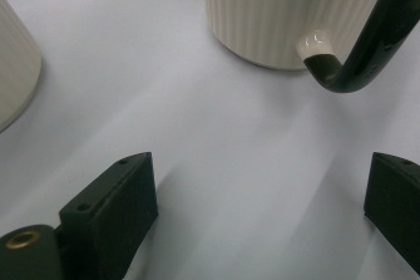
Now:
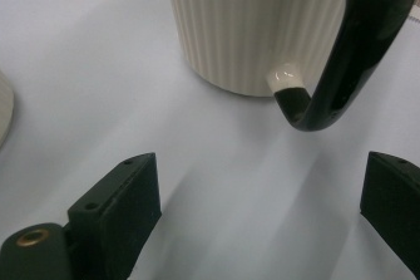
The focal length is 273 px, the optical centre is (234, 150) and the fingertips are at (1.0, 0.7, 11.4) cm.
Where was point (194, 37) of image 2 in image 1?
[226, 2]
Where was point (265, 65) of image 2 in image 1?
[296, 32]
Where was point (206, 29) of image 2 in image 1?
out of view
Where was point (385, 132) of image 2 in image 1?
[410, 115]
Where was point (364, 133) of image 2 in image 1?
[389, 115]
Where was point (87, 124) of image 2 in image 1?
[109, 92]
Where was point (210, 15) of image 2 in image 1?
out of view
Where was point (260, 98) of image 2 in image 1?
[285, 71]
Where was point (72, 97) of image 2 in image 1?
[96, 64]
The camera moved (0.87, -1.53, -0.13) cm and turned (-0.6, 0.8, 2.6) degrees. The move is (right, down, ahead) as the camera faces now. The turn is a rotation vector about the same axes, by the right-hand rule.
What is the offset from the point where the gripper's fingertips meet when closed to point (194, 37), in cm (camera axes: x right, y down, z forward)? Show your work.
Same point in image 1: (226, 2)
Lens distortion: small
Without the rotation = (226, 2) rotated by (0.6, -0.8, -2.6) degrees = (215, -1)
Parallax in y = -1 - 37 = -38 px
Pixels from centre = -1 - 150 = -151 px
Depth = (focal length * move down - pixels from centre * move ahead) / parallax = (273 * (-1.53) - (-151) * (-0.13)) / (-38) = (-417.69 - 19.63) / (-38) = -437.32 / (-38) = 11.5 cm
Right of the camera = (x - centre x) * depth / focal length = (194 - 234) * 11.5 / 273 = -1.7 cm
Down from the camera = (y - centre y) * depth / focal length = (37 - 150) * 11.5 / 273 = -4.8 cm
Offset = (right, down, depth) - fingertips = (-1.7, -4.8, 11.5) - (1.0, 0.7, 11.4) = (-2.7, -5.5, 0.1) cm
Is that point where the fingertips would close? no
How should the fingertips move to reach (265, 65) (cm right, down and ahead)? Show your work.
Same point in image 1: (296, 32)
Lens distortion: small
Without the rotation = (296, 32) rotated by (0.6, -0.8, -2.6) degrees = (287, 26)
Parallax in y = 26 - 65 = -39 px
Pixels from centre = 26 - 150 = -124 px
Depth = (focal length * move down - pixels from centre * move ahead) / parallax = (273 * (-1.53) - (-124) * (-0.13)) / (-39) = (-417.69 - 16.12) / (-39) = -433.81 / (-39) = 11.1 cm
Right of the camera = (x - centre x) * depth / focal length = (265 - 234) * 11.1 / 273 = 1.3 cm
Down from the camera = (y - centre y) * depth / focal length = (65 - 150) * 11.1 / 273 = -3.5 cm
Offset = (right, down, depth) - fingertips = (1.3, -3.5, 11.1) - (1.0, 0.7, 11.4) = (0.3, -4.2, -0.3) cm
Is that point where the fingertips would close? no
